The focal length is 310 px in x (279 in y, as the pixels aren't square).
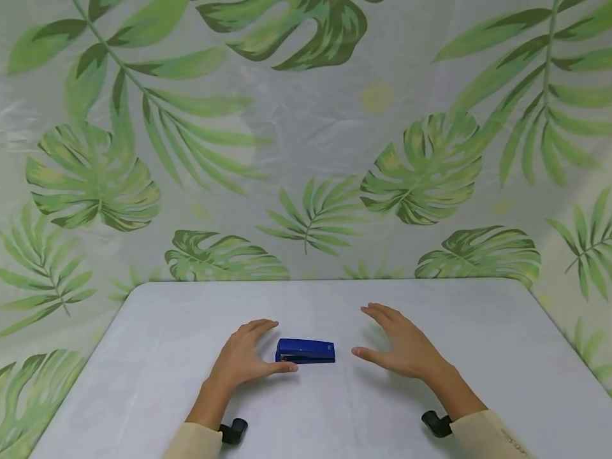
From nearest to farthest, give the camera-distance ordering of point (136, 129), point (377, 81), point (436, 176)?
point (377, 81) < point (136, 129) < point (436, 176)

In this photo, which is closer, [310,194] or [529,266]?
[310,194]

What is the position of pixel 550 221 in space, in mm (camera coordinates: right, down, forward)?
(526, -20, 663)

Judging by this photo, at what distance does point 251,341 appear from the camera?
565mm

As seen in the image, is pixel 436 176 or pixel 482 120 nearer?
pixel 482 120

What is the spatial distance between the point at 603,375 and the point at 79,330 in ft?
3.309

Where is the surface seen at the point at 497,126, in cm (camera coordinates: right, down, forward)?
(31.4, -18.8, 50.6)

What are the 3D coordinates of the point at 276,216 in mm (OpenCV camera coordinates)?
(-61, -30, 638)

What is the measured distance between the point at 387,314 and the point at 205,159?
457 mm

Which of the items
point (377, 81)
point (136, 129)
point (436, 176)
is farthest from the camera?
point (436, 176)

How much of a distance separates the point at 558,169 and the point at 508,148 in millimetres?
126

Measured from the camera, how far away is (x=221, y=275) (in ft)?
2.564

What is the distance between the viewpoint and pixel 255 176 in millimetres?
577

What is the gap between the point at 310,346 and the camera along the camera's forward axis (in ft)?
1.983

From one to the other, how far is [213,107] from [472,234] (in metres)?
0.596

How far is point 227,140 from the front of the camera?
0.528 meters

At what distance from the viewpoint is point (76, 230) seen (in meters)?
0.608

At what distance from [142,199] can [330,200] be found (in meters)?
0.382

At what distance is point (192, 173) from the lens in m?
0.586

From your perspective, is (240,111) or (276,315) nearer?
(240,111)

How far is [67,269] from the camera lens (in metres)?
0.573

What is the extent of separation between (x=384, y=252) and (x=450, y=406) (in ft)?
1.196

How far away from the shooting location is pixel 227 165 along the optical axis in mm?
565
